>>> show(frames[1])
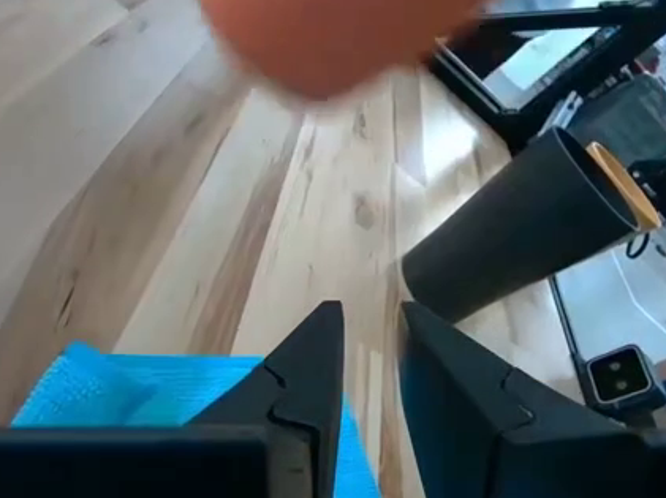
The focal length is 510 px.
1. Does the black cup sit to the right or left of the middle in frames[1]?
right
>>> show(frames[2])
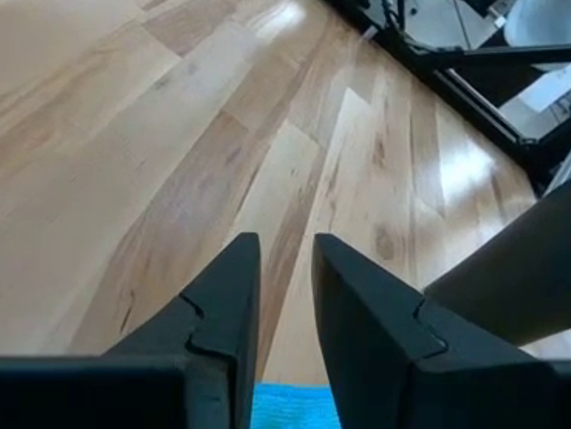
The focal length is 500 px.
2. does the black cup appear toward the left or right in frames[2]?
right
